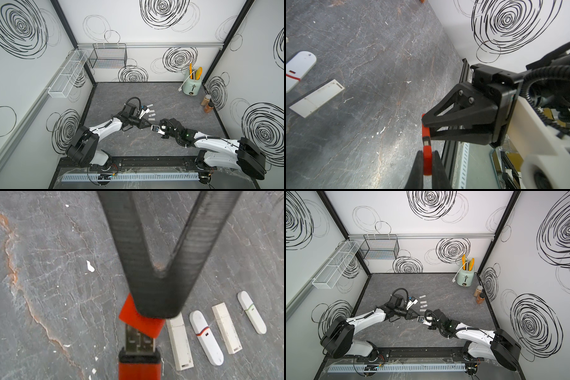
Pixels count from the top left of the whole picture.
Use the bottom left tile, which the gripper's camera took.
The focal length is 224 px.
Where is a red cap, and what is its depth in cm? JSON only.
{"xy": [140, 322], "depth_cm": 8.5}
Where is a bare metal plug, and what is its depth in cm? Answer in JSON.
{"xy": [139, 343], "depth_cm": 8.9}
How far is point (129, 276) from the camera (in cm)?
7.5
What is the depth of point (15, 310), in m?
0.176
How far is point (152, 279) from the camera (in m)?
0.074
